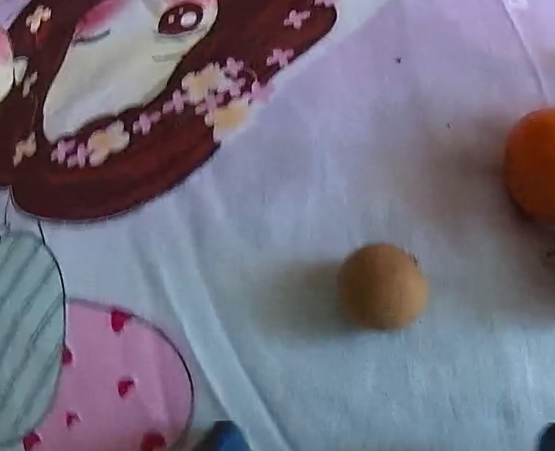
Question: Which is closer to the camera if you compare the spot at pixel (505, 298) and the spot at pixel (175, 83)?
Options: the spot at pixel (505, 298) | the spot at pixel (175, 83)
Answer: the spot at pixel (505, 298)

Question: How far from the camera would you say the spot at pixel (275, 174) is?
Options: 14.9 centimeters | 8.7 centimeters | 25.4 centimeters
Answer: 14.9 centimeters

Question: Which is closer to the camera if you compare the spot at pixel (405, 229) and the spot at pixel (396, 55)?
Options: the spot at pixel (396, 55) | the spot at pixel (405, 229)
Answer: the spot at pixel (405, 229)

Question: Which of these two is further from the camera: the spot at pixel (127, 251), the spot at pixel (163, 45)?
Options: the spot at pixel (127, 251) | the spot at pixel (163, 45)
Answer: the spot at pixel (163, 45)

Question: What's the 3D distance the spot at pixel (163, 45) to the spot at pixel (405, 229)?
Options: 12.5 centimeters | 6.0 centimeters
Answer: 12.5 centimeters

